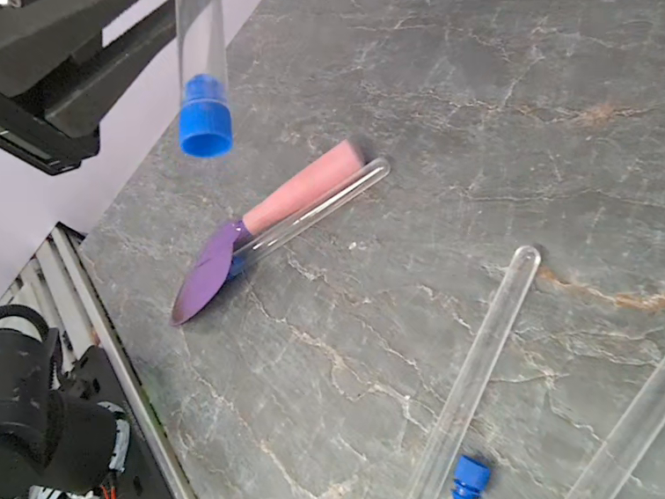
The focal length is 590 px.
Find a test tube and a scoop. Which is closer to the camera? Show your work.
Test tube: pixel (605, 475), depth ≈ 27.1 cm
Scoop: pixel (335, 167), depth ≈ 43.9 cm
Compare the depths: 27.1 < 43.9
Answer: test tube
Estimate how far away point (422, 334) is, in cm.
35.7
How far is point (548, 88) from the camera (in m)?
0.38
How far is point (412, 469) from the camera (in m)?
0.33
